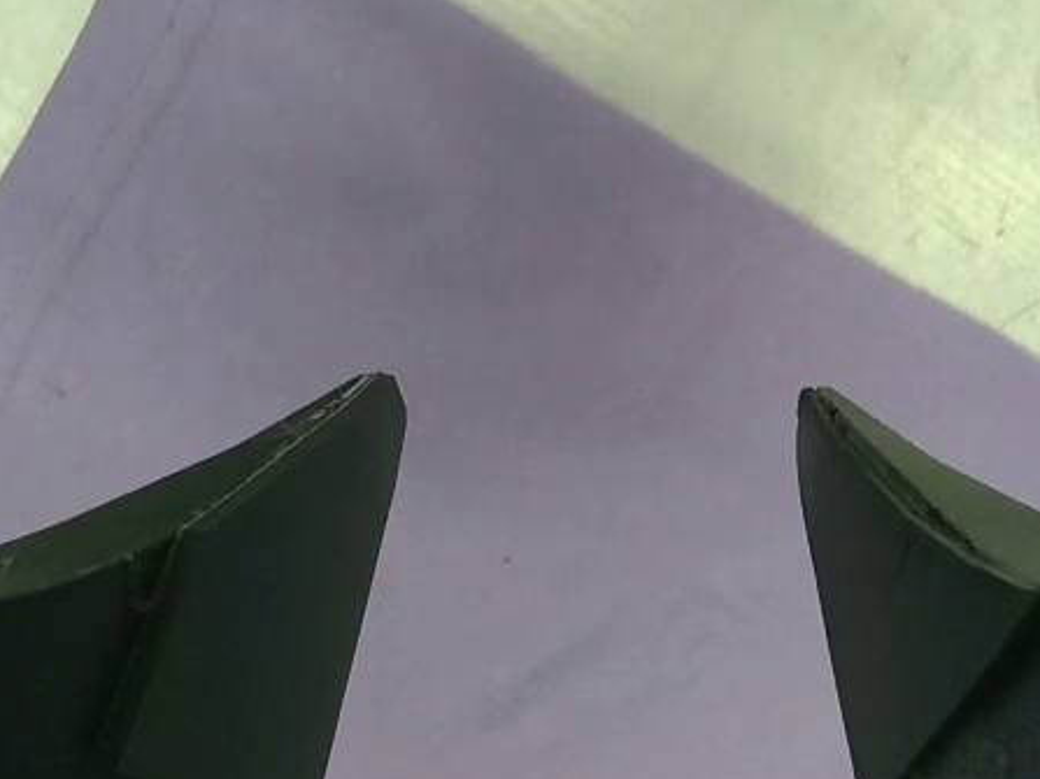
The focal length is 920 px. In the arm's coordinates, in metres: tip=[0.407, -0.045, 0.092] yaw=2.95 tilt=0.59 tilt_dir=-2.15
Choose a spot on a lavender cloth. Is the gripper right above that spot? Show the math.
Lavender cloth: at (291, 177)
Going straight down, the gripper lands at: (532, 265)
Error right in the image ≈ -0.051 m
Error up in the image ≈ 0.024 m
Image right, in the arm's axes = (cos(yaw), sin(yaw)) = (cos(2.95), sin(2.95)) = (-0.982, 0.190)
Image up, in the arm's axes = (-sin(yaw), cos(yaw)) = (-0.190, -0.982)
Move = error right × image right + error up × image up = -0.051 × (-0.982, 0.190) + 0.024 × (-0.190, -0.982) = (0.046, -0.033) m
New position = tip + move = (0.407, -0.045) + (0.046, -0.033) = (0.453, -0.078) m
Length of the move = √(0.046² + (-0.033)²) = 0.057 m
Lined up (within 0.02 m)? 0.057 ≥ 0.02, so no
